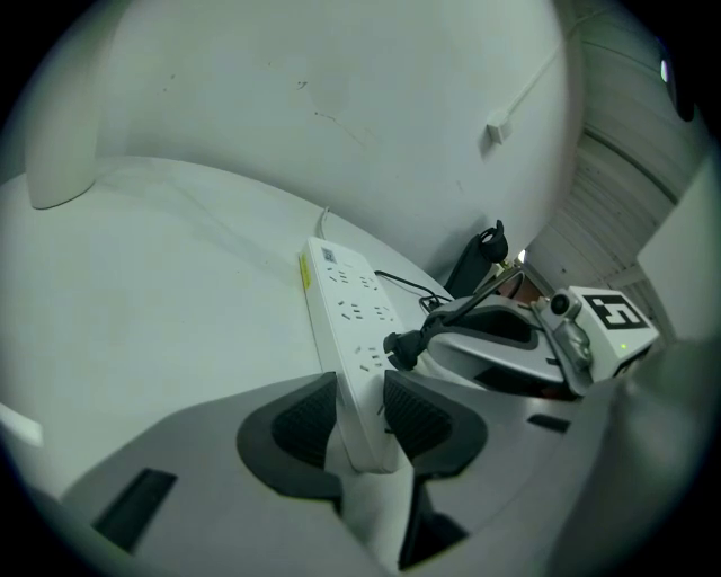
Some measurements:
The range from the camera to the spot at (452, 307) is 12 cm.
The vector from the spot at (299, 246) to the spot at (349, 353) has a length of 17 cm.
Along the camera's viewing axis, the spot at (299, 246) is 22 cm out.
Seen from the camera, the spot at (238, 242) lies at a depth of 16 cm.
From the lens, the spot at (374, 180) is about 42 cm away.
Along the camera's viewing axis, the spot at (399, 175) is 43 cm out.
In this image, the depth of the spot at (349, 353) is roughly 12 cm.
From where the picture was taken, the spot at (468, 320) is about 12 cm away.
